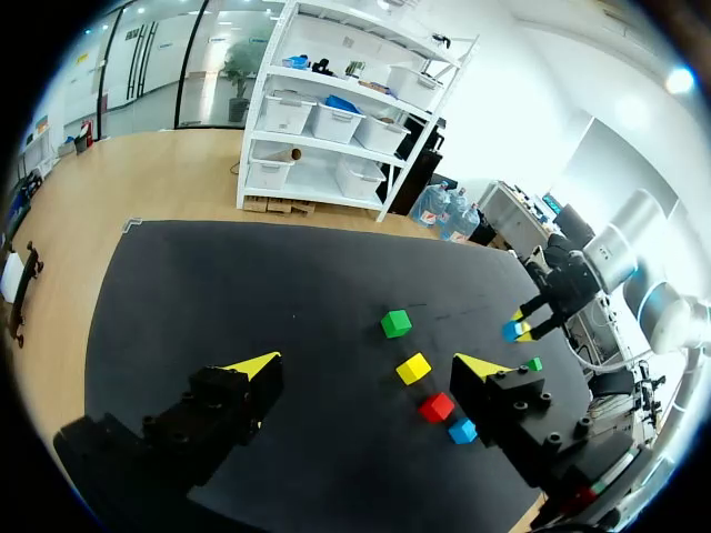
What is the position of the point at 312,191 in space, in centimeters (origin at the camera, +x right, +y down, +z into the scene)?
(-36.8, -55.1, 151.6)

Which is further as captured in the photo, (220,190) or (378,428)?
(220,190)

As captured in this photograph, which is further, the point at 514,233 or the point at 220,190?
the point at 514,233

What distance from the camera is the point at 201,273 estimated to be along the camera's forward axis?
27.1 centimetres

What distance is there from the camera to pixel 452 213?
2002mm

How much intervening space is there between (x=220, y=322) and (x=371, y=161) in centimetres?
175.1

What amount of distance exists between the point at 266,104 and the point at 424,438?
1484 millimetres

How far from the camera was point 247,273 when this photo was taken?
30.7 cm

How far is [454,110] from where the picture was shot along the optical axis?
1.69 meters

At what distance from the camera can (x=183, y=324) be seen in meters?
0.22

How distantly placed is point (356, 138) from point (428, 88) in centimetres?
61.6

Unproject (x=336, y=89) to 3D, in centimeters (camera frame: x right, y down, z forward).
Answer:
(-21.6, -130.4, 129.2)

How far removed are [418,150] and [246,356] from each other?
5.349ft

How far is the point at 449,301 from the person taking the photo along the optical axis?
45.1cm

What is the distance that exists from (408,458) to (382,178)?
167.4cm

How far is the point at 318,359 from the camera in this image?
27.4 cm

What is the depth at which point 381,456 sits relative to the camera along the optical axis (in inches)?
8.41

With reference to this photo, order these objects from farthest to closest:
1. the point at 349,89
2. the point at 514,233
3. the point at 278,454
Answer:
1. the point at 514,233
2. the point at 349,89
3. the point at 278,454

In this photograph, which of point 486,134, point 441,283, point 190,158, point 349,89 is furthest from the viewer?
point 486,134

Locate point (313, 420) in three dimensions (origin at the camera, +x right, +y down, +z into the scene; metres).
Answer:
(-0.059, 0.167, 0.220)

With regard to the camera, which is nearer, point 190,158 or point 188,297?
point 188,297

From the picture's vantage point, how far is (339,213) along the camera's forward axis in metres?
1.76

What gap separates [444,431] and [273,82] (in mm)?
1910
